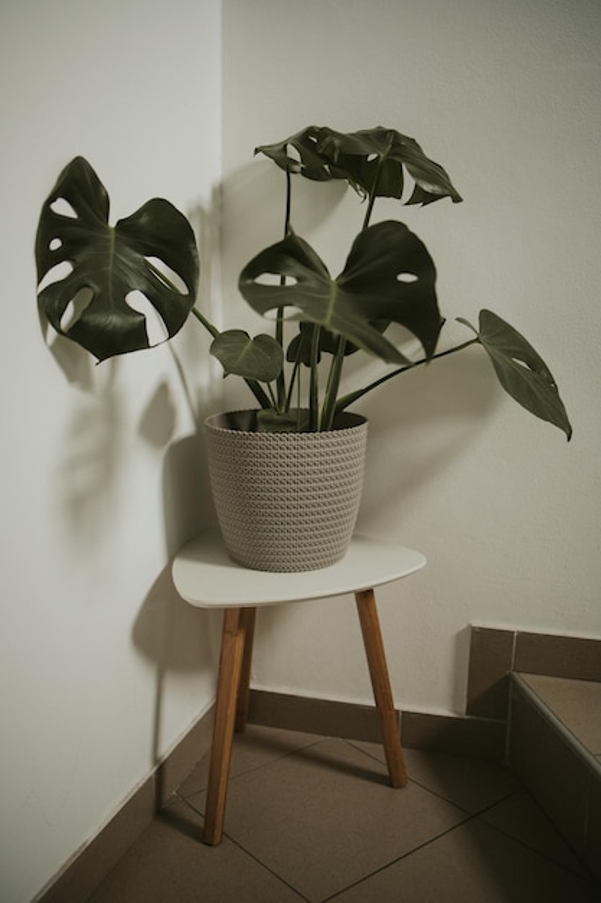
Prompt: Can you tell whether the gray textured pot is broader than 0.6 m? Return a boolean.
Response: false

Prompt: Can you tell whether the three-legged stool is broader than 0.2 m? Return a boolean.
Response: true

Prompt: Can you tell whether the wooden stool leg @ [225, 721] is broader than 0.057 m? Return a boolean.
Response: false

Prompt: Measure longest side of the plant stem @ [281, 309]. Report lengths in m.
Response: 0.4

